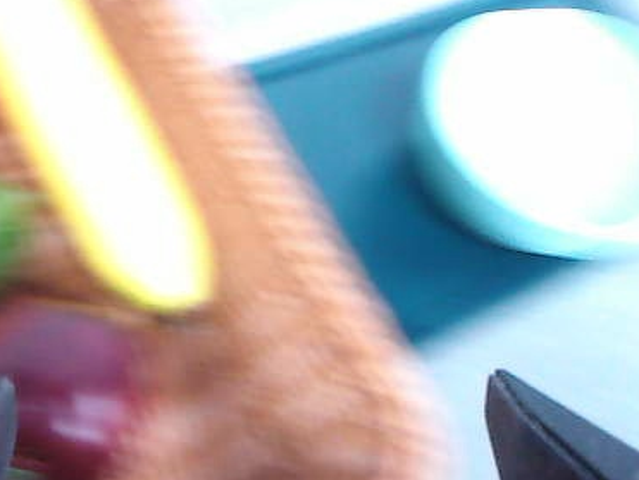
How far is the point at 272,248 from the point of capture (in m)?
0.280

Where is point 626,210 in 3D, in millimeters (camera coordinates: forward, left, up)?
(373, -140, 14)

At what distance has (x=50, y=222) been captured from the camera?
0.986 ft

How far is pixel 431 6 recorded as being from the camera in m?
0.441

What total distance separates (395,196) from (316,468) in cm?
14.2

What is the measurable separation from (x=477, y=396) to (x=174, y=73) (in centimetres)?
18.3

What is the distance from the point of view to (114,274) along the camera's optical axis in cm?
26.7

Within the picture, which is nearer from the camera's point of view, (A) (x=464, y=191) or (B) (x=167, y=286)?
(B) (x=167, y=286)

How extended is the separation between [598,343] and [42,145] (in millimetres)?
256

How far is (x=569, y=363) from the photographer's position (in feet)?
1.176

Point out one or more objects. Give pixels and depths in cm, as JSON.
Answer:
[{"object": "banana", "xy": [61, 123], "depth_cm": 28.3}, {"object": "wicker basket", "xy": [276, 449], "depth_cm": 29.2}, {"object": "plum", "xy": [61, 389], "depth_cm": 22.1}]

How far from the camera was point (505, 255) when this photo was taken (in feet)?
1.222

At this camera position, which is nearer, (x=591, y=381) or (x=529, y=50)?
(x=591, y=381)

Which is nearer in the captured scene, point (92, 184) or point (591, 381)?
point (92, 184)

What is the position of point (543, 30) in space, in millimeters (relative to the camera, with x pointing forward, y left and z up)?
(374, -104, 99)

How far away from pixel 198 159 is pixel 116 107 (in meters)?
0.037

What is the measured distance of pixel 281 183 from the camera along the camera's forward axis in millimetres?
282

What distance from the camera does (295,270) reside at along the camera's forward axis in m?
0.274
